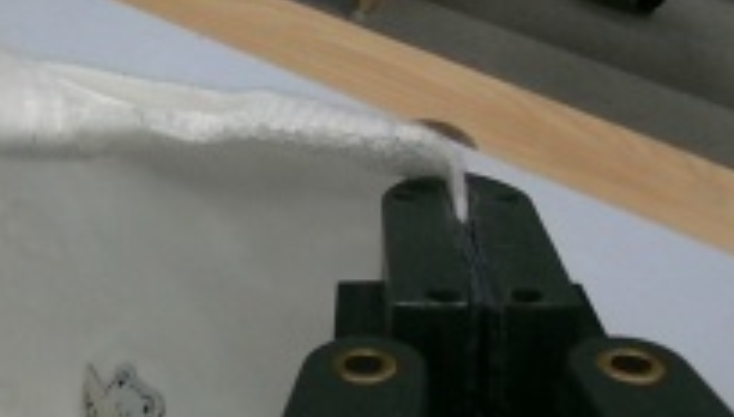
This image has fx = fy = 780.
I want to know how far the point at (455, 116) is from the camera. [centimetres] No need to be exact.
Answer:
46 centimetres
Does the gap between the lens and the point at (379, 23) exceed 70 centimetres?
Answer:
Yes
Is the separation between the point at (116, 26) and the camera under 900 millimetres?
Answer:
Yes
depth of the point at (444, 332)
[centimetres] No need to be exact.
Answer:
8 centimetres
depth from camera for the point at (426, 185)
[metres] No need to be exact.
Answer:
0.11 metres
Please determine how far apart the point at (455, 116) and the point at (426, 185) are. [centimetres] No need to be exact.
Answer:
35 centimetres
